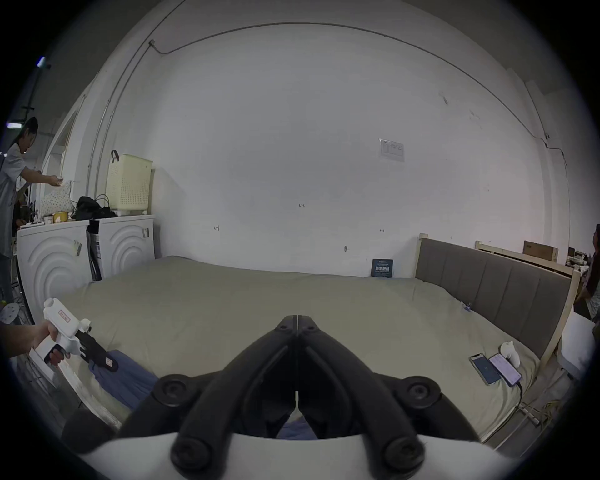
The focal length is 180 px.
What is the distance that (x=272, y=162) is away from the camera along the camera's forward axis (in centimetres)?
118.6

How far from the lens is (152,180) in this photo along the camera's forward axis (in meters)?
1.23

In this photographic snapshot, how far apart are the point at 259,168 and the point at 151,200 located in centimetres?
110.2

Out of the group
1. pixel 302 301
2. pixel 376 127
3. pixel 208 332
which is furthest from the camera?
pixel 376 127

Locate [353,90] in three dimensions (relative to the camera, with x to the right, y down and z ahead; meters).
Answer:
(0.446, -1.241, 1.082)

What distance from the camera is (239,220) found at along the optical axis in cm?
124.1

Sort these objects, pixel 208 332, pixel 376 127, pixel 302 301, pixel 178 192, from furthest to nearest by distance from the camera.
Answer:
pixel 178 192 → pixel 376 127 → pixel 302 301 → pixel 208 332

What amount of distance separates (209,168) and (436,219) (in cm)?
186.7

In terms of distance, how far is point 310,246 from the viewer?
1.24 m

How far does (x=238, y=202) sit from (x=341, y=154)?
0.82 meters

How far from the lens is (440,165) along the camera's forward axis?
112.4 centimetres

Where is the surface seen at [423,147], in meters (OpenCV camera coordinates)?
(1.035, -0.772, 1.117)

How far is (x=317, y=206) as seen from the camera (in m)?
1.21

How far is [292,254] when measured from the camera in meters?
1.25

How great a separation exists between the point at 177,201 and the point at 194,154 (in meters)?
0.41

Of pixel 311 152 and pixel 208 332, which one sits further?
pixel 311 152

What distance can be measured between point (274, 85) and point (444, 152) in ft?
5.21

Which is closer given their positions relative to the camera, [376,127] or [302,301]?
[302,301]

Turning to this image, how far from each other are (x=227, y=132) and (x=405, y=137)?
1425 millimetres

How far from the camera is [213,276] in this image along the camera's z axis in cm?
95.6

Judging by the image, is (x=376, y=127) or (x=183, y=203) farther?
(x=183, y=203)

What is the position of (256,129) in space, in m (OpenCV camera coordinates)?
(-0.329, -0.840, 1.157)

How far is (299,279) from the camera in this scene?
104.6 cm
